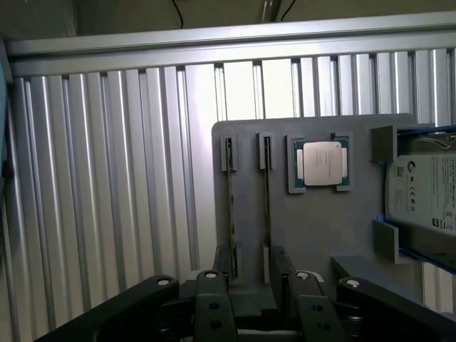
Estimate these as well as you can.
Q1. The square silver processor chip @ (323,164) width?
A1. Roughly 3.8 cm

